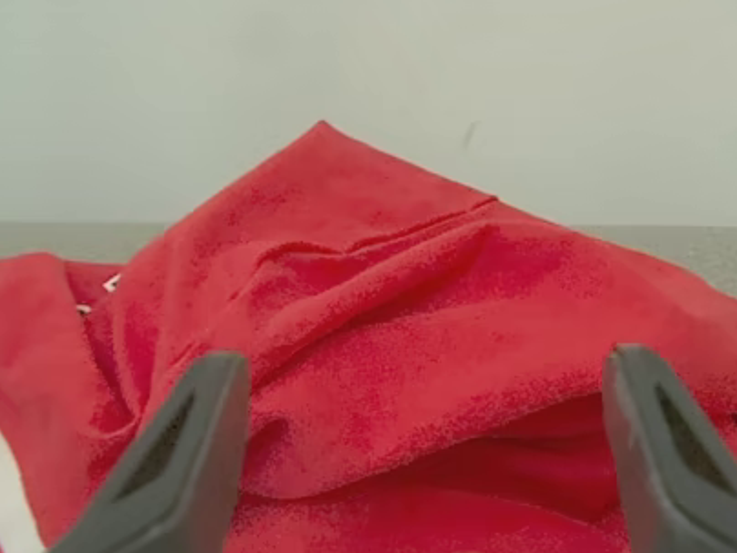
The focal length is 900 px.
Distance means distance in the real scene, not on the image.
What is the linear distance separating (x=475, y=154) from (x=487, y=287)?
415 mm

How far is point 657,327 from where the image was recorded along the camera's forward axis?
0.652 feet

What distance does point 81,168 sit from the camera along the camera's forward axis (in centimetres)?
70.0

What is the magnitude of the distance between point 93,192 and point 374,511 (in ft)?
1.877

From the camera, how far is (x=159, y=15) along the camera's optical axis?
0.635 metres

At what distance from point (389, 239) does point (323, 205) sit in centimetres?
2.3

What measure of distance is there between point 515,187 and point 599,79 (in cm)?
9.0

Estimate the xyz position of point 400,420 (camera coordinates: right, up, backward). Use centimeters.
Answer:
(0.7, -3.0, -18.5)

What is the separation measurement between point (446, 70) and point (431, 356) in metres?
0.432

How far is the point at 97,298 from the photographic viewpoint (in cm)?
23.3

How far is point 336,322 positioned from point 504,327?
37 mm

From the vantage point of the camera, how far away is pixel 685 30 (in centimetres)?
54.3

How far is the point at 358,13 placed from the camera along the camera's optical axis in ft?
1.959

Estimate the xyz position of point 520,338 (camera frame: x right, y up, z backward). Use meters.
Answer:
(0.034, -0.014, -0.195)

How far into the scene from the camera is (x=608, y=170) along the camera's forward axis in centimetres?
59.1

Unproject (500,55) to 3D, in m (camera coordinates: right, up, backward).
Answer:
(0.086, 0.141, -0.582)

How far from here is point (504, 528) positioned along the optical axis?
0.191m

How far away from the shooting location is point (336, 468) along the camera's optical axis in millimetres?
181
